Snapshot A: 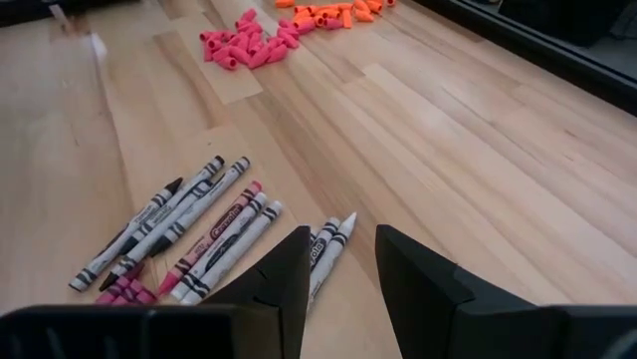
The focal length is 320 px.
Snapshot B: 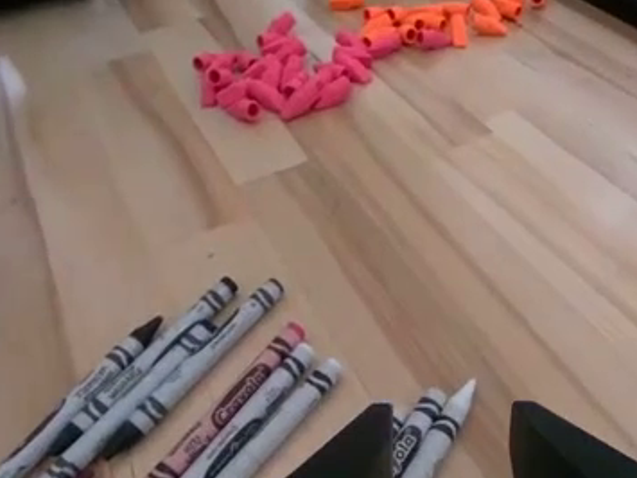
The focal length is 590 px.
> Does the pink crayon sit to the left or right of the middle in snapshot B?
left
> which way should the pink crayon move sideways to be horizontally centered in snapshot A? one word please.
right
